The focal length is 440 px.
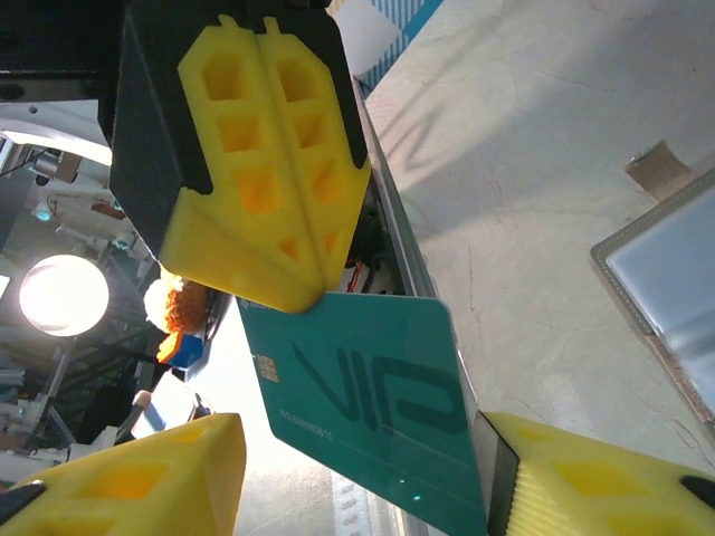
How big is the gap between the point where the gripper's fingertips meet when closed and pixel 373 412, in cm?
1.0

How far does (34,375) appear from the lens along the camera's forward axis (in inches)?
111.31

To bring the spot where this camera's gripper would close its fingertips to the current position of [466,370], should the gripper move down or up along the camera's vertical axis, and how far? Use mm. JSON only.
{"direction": "down", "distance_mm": 32}

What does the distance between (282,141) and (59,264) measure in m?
0.762

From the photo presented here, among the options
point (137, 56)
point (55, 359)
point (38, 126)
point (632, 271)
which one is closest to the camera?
point (137, 56)

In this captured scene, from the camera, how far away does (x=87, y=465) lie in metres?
0.069

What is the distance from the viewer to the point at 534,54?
35.6cm

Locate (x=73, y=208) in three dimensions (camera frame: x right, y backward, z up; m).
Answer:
(-0.746, -1.163, 0.164)

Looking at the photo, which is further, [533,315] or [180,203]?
[533,315]

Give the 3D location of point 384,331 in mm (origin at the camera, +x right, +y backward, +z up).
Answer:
(7, -91, -13)

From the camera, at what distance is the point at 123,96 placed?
9.2 centimetres

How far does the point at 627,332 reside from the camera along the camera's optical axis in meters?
0.222

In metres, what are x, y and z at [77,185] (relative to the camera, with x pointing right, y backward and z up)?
(-0.711, -1.126, 0.216)

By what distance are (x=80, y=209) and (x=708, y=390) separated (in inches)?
52.78

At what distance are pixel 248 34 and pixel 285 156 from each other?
27 millimetres

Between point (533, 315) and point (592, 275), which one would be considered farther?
point (533, 315)

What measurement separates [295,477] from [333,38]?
38.6 cm

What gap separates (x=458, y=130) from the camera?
0.401 meters

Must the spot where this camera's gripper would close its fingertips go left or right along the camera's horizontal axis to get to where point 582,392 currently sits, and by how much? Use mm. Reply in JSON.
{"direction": "right", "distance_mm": 120}

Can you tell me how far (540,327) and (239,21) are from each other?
0.234 metres

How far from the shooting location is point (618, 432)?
0.685 feet

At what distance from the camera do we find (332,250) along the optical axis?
0.106 meters

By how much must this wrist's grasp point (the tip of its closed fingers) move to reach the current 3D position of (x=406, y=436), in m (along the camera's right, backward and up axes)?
(0.010, -0.002, -0.001)

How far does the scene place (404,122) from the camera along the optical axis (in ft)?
1.584

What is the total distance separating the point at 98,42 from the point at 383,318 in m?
0.096

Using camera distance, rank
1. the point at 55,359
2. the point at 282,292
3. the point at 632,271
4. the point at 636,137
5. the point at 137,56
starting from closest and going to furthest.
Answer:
the point at 137,56 → the point at 282,292 → the point at 632,271 → the point at 636,137 → the point at 55,359

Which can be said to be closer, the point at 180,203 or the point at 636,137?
the point at 180,203
